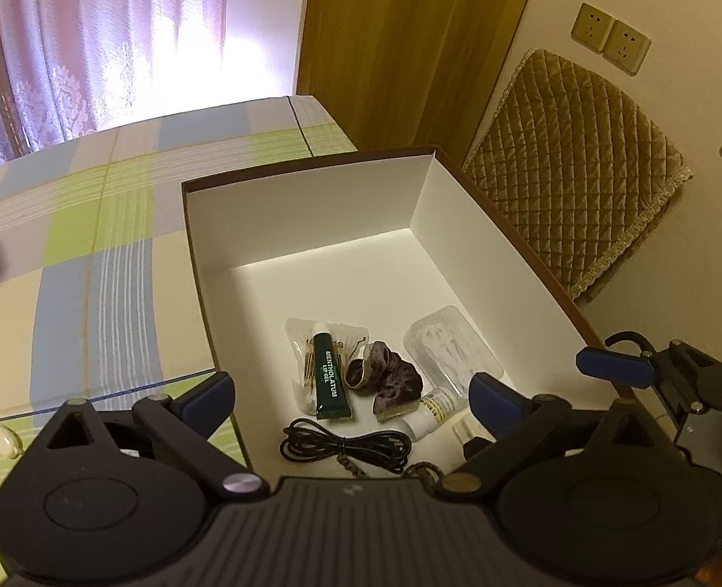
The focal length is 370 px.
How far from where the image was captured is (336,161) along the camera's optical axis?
317 mm

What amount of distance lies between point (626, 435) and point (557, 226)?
27.61 inches

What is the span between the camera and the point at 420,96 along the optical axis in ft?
2.385

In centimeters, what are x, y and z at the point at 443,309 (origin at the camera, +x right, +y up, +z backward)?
(7.6, -1.5, -34.2)

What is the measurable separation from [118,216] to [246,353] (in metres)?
0.248

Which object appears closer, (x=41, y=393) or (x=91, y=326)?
(x=41, y=393)

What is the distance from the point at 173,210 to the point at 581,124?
699mm

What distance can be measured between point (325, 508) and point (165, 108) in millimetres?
1586

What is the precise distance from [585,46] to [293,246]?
0.703 meters

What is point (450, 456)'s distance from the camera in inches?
11.31

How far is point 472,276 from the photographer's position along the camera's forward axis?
359 millimetres

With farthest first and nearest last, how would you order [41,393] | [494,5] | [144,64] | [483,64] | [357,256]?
[144,64] > [483,64] > [494,5] > [357,256] > [41,393]

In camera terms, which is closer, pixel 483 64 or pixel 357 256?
pixel 357 256

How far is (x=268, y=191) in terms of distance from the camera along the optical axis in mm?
307

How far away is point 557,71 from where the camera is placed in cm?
57.3

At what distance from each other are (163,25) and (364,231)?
4.061 feet

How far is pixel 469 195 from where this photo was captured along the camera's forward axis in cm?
32.7

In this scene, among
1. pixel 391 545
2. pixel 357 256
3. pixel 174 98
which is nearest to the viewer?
pixel 391 545

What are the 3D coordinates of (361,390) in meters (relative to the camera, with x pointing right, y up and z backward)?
(0.000, -0.080, -0.305)

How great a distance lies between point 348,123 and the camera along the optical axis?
2.320 ft

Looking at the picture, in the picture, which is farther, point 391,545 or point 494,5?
point 494,5

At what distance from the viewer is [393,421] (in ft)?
0.961

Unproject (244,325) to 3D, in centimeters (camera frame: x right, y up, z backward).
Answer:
(-10.5, -3.0, -32.9)
